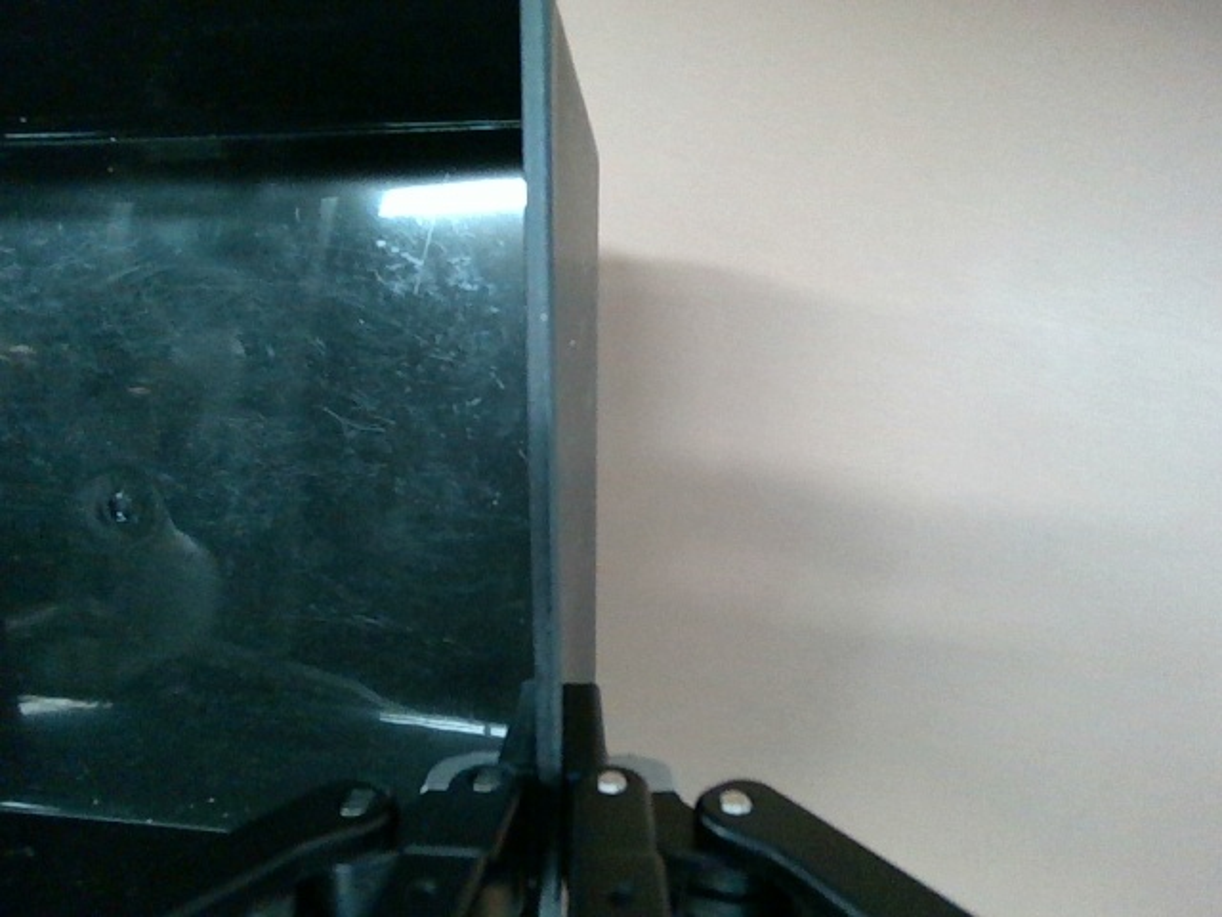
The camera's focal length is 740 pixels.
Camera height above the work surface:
32.0 centimeters
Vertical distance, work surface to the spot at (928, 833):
0.0 centimeters
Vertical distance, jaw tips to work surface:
16.5 centimeters
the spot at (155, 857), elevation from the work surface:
11.0 centimeters
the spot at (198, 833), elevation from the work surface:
9.9 centimeters
